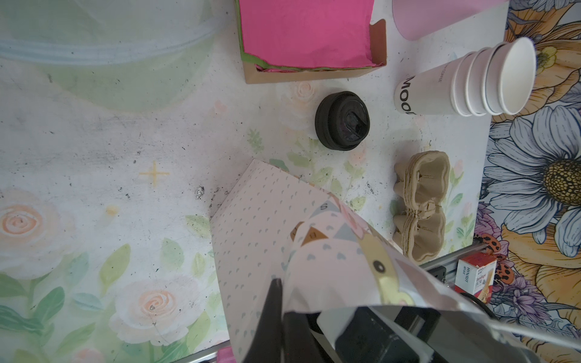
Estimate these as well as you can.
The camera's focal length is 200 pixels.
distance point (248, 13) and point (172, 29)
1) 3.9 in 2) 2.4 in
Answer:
1) 3.9 in
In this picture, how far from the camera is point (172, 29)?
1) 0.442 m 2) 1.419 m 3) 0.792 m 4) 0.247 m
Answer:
4) 0.247 m
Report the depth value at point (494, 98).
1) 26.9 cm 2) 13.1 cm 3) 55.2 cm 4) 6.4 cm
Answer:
1) 26.9 cm
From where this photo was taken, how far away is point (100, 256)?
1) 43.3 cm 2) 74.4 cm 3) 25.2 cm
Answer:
3) 25.2 cm
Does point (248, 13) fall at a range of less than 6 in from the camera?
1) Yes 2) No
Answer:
2) No
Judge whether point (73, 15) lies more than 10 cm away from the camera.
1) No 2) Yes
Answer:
2) Yes
